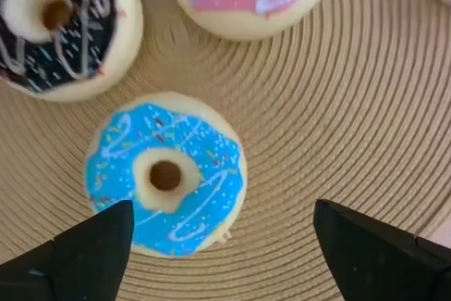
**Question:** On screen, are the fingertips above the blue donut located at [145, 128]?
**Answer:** No.

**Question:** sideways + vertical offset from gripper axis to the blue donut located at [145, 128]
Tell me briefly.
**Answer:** It's 3.6 centimetres to the left and 2.3 centimetres up.

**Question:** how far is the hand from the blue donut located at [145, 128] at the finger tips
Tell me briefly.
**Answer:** 5.7 centimetres in a straight line.

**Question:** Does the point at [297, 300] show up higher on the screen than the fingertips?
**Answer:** No.

